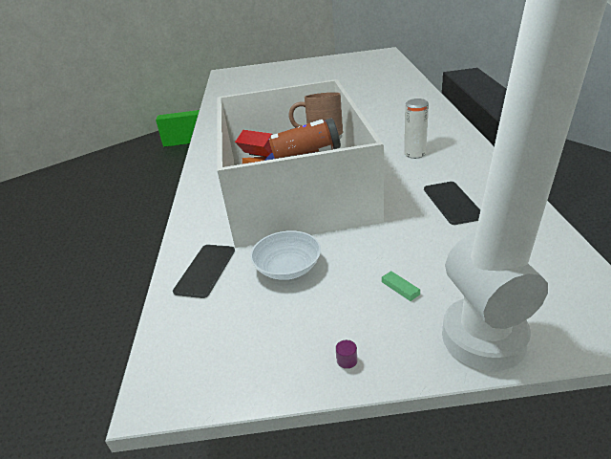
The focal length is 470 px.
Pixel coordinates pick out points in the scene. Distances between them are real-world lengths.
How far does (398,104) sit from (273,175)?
0.753 meters

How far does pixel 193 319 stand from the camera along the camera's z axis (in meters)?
0.772

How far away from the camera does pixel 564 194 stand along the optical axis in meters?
2.313

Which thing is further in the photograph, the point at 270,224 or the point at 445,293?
the point at 270,224

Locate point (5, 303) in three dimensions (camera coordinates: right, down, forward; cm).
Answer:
(-130.4, 32.1, 205.1)

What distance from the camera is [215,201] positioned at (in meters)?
1.080

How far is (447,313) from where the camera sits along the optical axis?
0.682 metres

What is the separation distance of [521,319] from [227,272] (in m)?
0.496

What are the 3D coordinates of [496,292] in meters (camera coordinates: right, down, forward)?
(0.225, 0.073, 0.555)

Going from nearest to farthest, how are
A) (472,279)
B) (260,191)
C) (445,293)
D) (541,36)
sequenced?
1. (541,36)
2. (472,279)
3. (445,293)
4. (260,191)

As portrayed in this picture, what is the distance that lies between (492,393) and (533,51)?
16.63 inches

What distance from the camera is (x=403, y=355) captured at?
2.202ft

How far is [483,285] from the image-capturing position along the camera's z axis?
57.0 centimetres

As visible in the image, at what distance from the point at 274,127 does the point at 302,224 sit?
39.3 centimetres

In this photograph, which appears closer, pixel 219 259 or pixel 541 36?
pixel 541 36

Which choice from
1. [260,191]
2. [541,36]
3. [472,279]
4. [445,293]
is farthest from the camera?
[260,191]

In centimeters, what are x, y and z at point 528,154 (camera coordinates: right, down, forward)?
(22.8, -7.6, 48.2)

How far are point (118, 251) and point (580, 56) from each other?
87.02 inches

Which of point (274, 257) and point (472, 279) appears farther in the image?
point (274, 257)

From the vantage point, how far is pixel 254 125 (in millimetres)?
1200

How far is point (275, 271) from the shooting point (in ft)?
2.779

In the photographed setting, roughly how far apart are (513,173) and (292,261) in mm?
454

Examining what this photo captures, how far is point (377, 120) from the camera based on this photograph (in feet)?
4.485
